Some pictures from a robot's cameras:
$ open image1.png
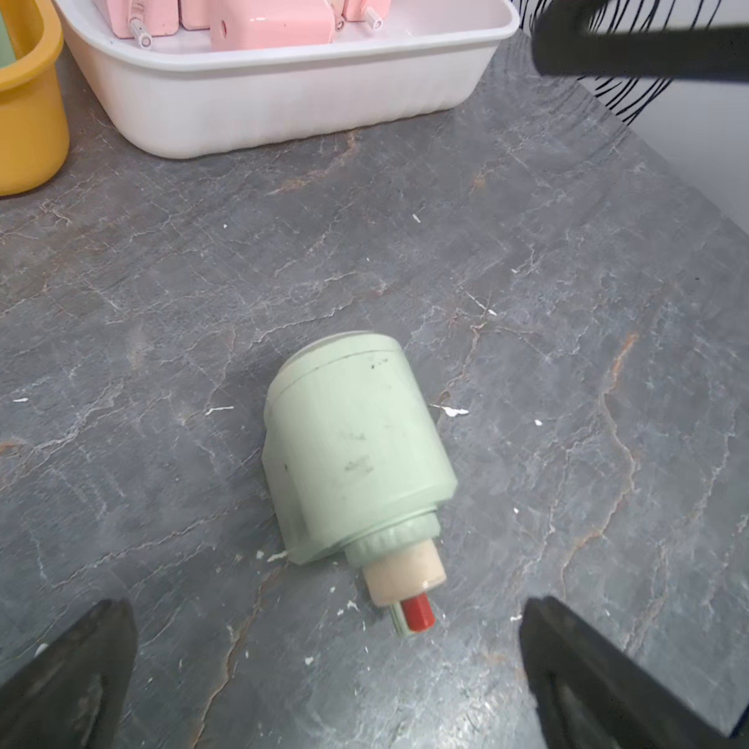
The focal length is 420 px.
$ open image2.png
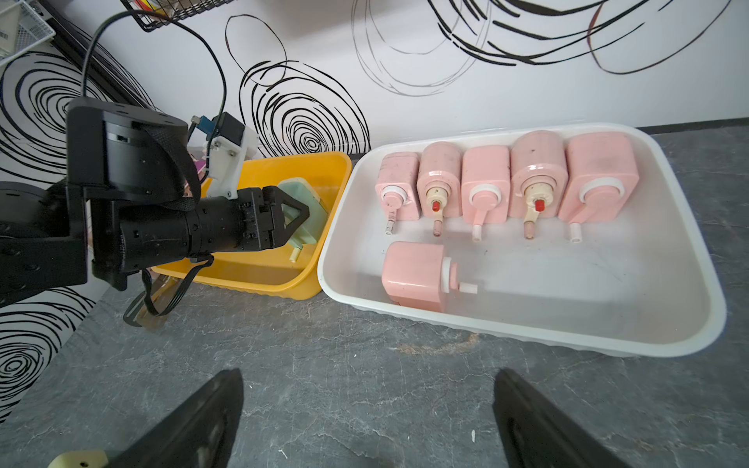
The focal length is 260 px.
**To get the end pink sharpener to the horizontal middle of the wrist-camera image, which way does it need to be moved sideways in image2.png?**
Left

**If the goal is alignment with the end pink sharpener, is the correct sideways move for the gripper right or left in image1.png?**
Left

